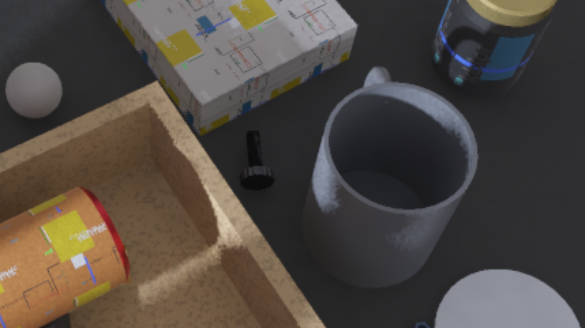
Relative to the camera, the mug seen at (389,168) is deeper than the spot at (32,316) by 15 centimetres.
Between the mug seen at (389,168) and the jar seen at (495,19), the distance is 12 centimetres.
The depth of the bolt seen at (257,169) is 67 centimetres.
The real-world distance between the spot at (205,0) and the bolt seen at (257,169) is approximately 14 centimetres.
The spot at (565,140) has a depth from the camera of 74 centimetres.
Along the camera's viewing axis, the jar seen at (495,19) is 67 centimetres out.
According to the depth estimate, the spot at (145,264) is 65 centimetres from the camera.
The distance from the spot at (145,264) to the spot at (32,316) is 11 centimetres.
